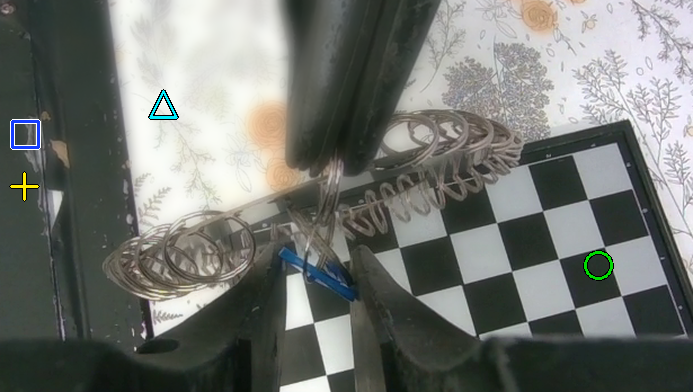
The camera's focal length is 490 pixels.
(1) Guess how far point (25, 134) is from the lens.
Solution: Maybe 36.2 cm.
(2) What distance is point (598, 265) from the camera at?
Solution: It's 35.4 cm away.
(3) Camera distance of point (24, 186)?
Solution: Roughly 35.5 cm.
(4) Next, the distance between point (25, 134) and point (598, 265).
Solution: The distance is about 43.9 cm.
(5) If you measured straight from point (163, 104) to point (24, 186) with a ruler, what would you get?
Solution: 12.2 cm
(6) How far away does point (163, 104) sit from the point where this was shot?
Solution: 37.7 cm, roughly.
